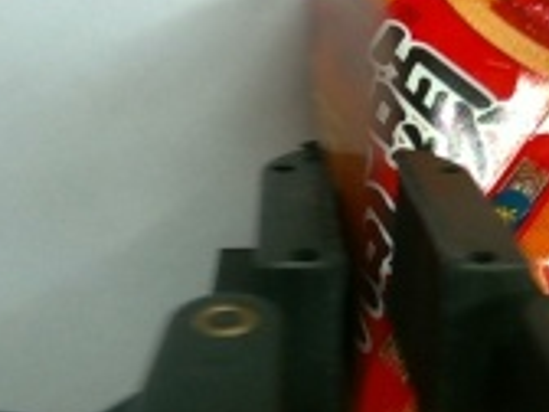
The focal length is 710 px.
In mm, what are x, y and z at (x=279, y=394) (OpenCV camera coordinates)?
(1, 17, 64)

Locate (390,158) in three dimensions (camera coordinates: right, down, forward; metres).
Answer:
(0.017, -0.007, 0.103)

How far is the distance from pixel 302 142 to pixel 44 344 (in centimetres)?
5.0

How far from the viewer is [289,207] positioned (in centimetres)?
9.2

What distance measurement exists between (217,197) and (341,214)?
21 mm

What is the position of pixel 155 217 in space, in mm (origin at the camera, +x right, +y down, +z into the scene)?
(-18, 2, 107)

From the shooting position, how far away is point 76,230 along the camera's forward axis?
4.03 inches

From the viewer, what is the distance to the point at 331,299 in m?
0.079

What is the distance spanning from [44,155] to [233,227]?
29 mm

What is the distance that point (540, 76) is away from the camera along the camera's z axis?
0.434ft

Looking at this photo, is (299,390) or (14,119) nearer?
(299,390)

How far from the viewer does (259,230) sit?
8.6 cm

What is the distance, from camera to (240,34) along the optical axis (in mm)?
125

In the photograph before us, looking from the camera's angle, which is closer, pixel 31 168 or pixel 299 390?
pixel 299 390

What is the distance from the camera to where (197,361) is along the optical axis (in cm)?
6.7

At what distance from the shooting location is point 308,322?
79 millimetres

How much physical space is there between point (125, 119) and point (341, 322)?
0.051 metres

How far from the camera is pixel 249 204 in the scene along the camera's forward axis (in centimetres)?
11.2

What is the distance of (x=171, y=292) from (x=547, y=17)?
9.3cm

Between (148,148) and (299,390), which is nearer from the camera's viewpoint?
(299,390)
